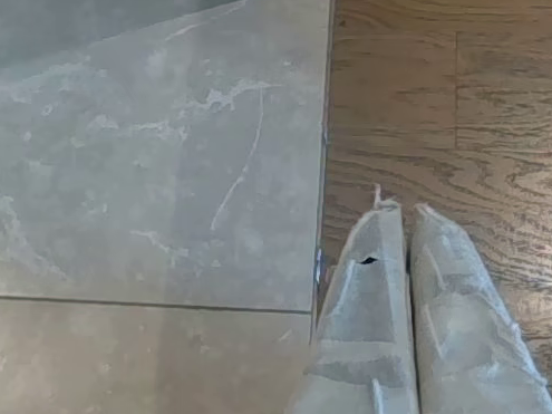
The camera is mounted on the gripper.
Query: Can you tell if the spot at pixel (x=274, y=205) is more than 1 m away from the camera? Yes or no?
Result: no
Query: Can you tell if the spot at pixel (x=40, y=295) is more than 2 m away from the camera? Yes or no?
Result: no
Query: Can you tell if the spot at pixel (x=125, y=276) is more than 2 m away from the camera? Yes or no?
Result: no
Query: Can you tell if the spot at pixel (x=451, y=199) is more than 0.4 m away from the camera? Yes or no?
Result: yes
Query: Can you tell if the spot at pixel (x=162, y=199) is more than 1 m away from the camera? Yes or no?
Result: no
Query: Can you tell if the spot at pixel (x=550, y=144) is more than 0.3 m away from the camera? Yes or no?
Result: yes
